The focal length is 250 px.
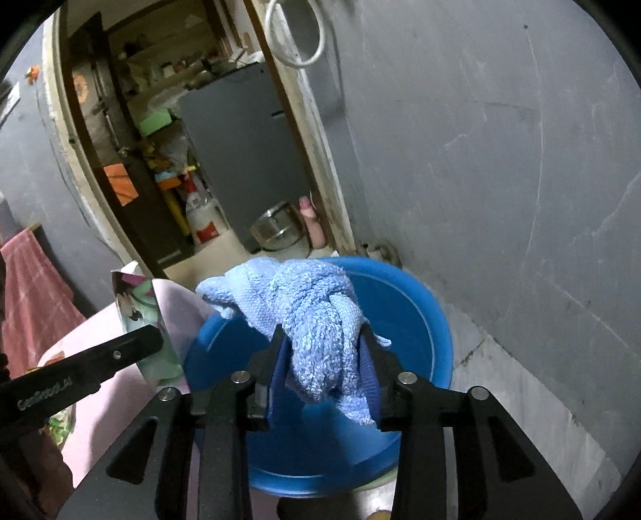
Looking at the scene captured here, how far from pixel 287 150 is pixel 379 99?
0.618 metres

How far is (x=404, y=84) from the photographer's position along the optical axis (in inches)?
16.14

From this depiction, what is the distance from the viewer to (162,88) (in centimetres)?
117.2

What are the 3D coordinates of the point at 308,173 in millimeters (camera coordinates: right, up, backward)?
(-36, 341, -854)

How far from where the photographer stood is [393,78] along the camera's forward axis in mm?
426

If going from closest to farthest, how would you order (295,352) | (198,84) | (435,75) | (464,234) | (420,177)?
(295,352) → (435,75) → (464,234) → (420,177) → (198,84)

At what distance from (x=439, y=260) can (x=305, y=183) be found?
0.753 metres

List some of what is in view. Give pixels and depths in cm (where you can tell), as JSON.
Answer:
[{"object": "bunched light-blue knitted cloth", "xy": [308, 296], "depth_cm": 12.0}, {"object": "carton", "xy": [136, 308]}]

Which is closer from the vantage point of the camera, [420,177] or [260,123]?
[420,177]

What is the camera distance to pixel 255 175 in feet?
3.387

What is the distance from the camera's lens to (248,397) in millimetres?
75

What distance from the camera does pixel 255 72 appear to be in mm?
803

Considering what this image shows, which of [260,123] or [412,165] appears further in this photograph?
[260,123]

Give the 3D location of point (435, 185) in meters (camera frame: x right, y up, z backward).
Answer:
(0.282, 0.195, -0.522)

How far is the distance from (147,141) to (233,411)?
189.7 centimetres

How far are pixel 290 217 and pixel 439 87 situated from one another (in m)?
0.728

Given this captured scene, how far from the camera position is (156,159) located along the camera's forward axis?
1277 mm

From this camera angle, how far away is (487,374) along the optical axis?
0.483m
